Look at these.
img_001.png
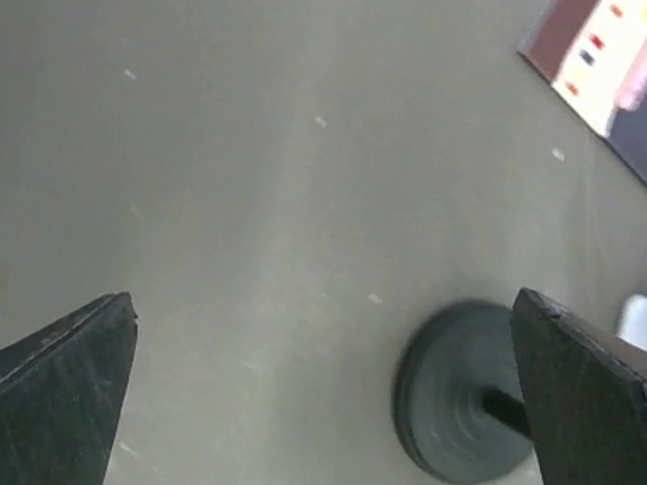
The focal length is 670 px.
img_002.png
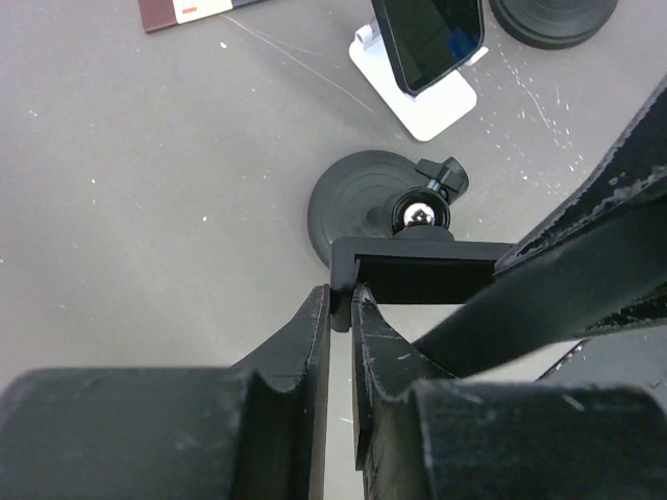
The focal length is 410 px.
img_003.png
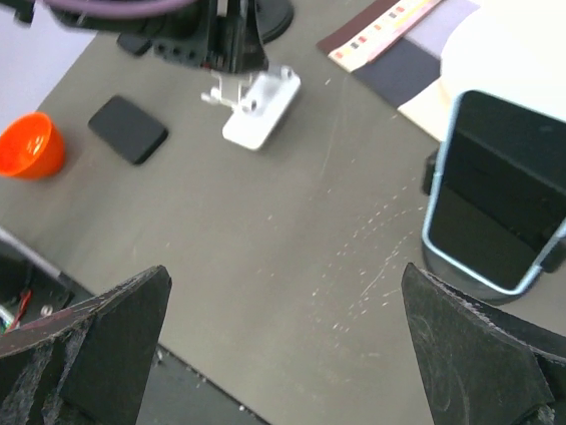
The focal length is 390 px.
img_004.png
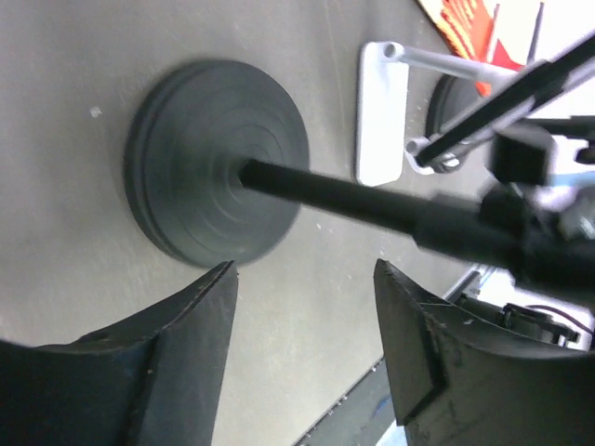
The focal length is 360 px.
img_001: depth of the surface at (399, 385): 39 cm
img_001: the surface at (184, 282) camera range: 34 cm
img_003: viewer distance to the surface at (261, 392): 40 cm
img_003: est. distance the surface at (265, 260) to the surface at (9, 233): 44 cm
